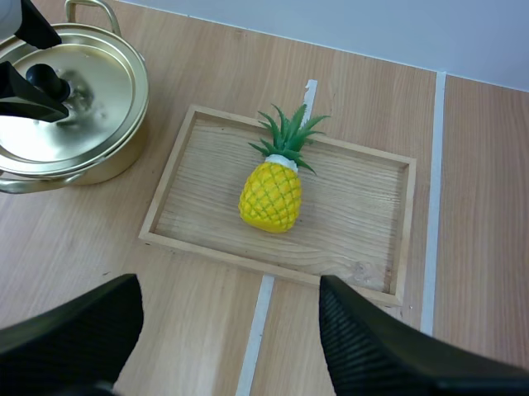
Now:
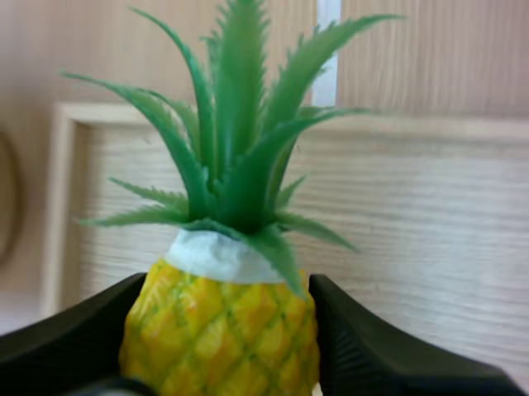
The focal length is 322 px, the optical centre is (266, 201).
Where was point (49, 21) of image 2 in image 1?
[182, 73]
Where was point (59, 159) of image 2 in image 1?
[183, 125]
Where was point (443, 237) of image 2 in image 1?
[342, 187]
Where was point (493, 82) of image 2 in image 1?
[366, 138]
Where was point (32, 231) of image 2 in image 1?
[146, 159]
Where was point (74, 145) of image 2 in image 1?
[191, 121]
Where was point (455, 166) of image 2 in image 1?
[349, 162]
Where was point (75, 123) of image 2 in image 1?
[194, 112]
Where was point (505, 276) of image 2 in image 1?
[364, 206]
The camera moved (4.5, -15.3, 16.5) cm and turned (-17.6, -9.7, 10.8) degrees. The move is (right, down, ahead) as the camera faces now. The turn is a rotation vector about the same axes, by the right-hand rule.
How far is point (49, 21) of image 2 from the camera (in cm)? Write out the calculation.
Match in image 1: (182, 73)
Lens distortion: small
Corrected for the turn = (182, 73) rotated by (17.6, 9.7, -10.8) degrees = (193, -36)
Shift in x = 193 - 49 = 144 px
Pixels from centre = 193 - 266 = -73 px
Depth = (focal length × move right - pixels from centre × move ahead) / shift = (322 × 4.5 - (-73) × 16.5) / 144 = (1449 - (-1204.5)) / 144 = 2653.5 / 144 = 18.4 cm
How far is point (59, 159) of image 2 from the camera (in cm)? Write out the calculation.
Match in image 1: (183, 125)
Lens distortion: small
Corrected for the turn = (183, 125) rotated by (17.6, 9.7, -10.8) degrees = (209, 28)
Shift in x = 209 - 59 = 150 px
Pixels from centre = 209 - 266 = -57 px
Depth = (focal length × move right - pixels from centre × move ahead) / shift = (322 × 4.5 - (-57) × 16.5) / 150 = (1449 - (-940.5)) / 150 = 2389.5 / 150 = 15.9 cm
